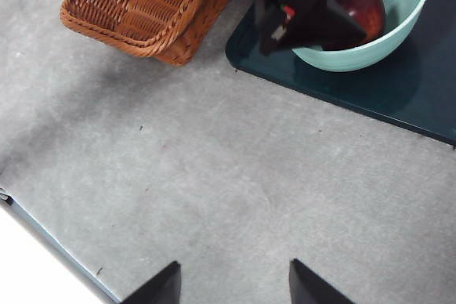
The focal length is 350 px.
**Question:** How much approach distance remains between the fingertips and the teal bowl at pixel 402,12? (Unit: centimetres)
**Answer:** 22.4

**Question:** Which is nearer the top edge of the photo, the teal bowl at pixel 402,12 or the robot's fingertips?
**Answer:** the teal bowl at pixel 402,12

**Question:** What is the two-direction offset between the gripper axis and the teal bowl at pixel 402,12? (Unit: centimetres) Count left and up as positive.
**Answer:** (-14.0, 10.1)

